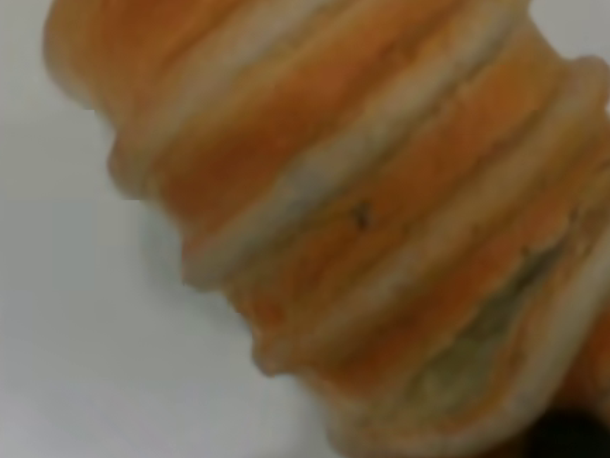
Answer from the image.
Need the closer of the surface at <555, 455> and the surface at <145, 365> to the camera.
surface at <555, 455>
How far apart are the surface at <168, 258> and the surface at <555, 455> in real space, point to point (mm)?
108
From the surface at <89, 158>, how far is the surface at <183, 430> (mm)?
66
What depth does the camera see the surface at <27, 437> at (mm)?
195
